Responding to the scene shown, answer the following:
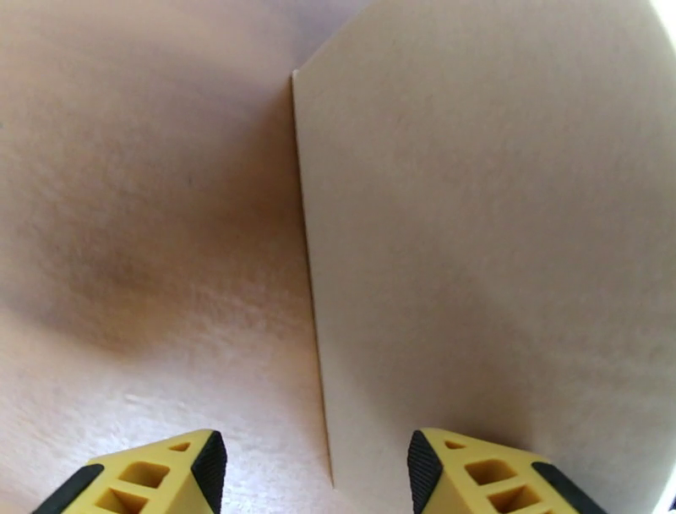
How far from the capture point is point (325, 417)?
0.174 metres

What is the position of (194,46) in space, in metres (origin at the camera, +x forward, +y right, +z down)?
(0.141, -0.062, -0.108)

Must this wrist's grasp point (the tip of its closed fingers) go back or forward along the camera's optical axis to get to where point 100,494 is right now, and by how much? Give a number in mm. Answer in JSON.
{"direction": "back", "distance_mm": 39}

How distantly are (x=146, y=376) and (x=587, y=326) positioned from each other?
0.509ft

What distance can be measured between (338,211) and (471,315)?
0.234 ft

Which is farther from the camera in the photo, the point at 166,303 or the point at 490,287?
the point at 166,303

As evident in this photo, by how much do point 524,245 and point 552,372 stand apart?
0.105 feet

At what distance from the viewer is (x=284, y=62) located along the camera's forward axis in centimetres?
16.4

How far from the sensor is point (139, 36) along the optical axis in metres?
0.126

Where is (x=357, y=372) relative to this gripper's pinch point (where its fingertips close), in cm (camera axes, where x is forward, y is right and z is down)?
(5.4, 1.3, -0.4)

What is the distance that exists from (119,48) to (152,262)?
0.106m

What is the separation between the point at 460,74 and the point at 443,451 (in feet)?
0.321

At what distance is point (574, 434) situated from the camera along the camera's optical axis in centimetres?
6.1

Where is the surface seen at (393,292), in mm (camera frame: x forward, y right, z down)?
(120, 25, 9)

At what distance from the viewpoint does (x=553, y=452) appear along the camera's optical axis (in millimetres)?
66

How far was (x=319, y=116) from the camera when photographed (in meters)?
0.145

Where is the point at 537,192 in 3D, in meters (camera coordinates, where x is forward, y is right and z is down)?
(0.069, 0.050, -0.017)

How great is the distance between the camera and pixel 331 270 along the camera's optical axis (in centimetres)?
15.2

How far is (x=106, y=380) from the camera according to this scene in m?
0.123

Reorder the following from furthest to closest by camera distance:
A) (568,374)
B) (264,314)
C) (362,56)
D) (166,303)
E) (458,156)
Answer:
(264,314), (166,303), (362,56), (458,156), (568,374)

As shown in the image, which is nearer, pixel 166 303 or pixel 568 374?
pixel 568 374

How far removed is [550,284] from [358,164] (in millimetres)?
81

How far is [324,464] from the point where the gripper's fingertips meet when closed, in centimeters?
10.3

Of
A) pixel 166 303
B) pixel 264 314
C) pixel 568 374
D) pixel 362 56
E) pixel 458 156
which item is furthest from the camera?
pixel 264 314

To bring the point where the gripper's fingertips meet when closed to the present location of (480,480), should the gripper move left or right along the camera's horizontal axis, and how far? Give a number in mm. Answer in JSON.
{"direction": "right", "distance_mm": 38}

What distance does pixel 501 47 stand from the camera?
0.067 metres
